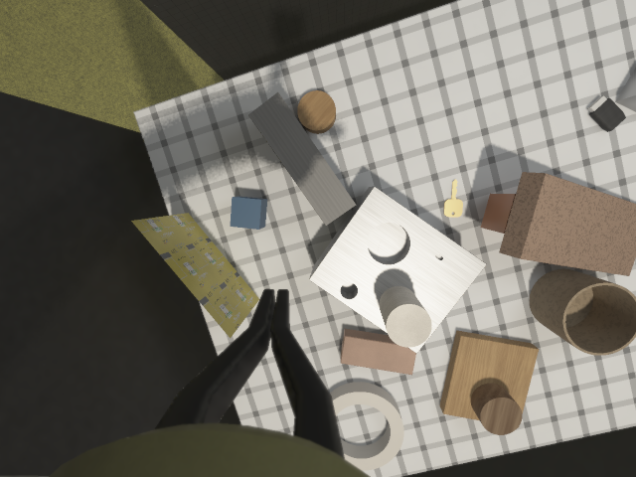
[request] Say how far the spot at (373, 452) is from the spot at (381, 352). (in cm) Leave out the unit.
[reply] 14.3
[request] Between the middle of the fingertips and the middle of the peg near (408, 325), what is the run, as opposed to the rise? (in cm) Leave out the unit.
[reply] 11.5
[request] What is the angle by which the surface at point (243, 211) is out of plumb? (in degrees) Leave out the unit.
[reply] 90
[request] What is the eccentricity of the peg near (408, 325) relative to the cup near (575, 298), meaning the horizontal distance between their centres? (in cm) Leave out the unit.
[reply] 21.3
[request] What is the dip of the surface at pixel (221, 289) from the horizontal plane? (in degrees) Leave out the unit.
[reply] 90
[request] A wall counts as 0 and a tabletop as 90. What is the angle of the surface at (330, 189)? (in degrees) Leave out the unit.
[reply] 90
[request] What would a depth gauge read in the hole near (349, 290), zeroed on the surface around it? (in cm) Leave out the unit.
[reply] 2.5
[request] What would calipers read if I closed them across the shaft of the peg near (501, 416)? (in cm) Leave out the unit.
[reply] 4.8
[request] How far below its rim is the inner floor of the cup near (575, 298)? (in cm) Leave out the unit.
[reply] 6.8
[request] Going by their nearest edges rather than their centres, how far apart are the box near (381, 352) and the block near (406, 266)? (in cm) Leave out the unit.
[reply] 1.4
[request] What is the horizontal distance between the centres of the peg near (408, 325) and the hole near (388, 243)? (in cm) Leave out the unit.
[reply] 6.6
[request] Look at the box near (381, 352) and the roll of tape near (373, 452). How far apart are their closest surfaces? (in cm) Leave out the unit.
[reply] 3.3
